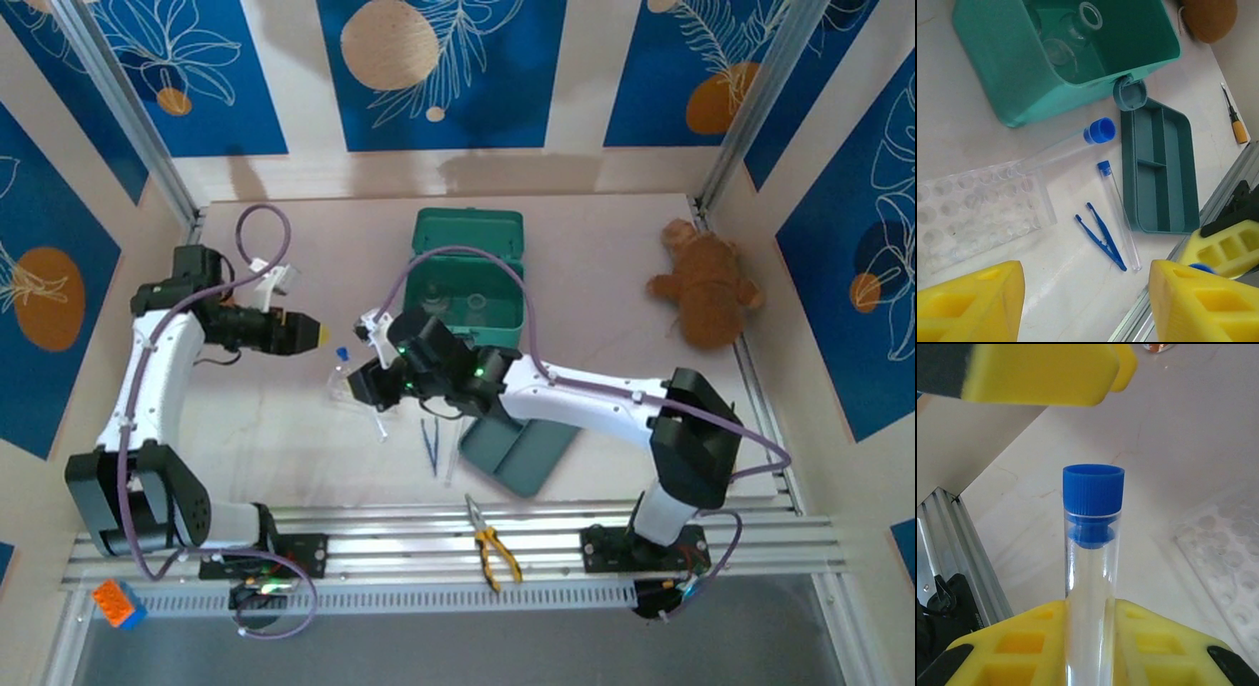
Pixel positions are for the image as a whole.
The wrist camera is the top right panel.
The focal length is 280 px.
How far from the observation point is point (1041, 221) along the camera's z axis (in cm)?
30.1

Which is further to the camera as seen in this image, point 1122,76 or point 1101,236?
point 1101,236

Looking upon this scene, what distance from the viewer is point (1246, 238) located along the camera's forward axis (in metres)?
0.149

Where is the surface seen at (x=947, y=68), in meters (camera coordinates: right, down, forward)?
(-0.148, -0.107, 0.288)

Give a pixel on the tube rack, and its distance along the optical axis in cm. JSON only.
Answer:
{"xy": [968, 217], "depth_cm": 25.4}

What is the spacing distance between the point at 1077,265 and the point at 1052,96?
203mm

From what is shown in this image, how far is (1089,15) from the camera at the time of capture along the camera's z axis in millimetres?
332

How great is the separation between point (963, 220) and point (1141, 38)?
31.6 centimetres

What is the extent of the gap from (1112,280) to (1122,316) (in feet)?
0.155

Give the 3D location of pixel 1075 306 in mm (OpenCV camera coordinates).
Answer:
(-15, 158, 325)

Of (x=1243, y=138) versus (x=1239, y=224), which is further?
(x=1243, y=138)

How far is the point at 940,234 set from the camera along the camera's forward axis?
0.777 ft

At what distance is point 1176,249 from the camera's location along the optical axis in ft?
1.510

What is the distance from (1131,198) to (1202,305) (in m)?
0.330

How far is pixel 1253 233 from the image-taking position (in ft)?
0.477

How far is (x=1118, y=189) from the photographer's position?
16.00 inches

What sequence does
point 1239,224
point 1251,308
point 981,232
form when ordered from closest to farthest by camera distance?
1. point 1251,308
2. point 1239,224
3. point 981,232

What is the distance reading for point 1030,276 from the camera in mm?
299
